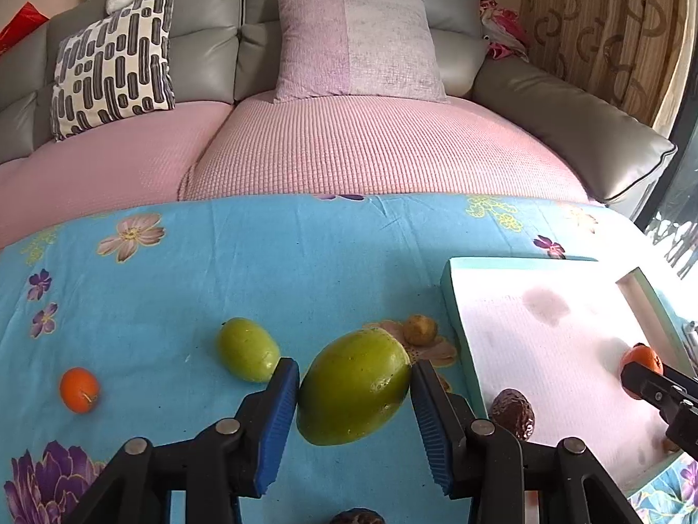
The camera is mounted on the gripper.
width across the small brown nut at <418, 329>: 1.1 in
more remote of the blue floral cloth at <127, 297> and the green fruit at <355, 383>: The blue floral cloth
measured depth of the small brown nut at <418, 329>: 9.2 in
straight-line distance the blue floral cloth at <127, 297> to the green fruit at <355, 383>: 9.9 in
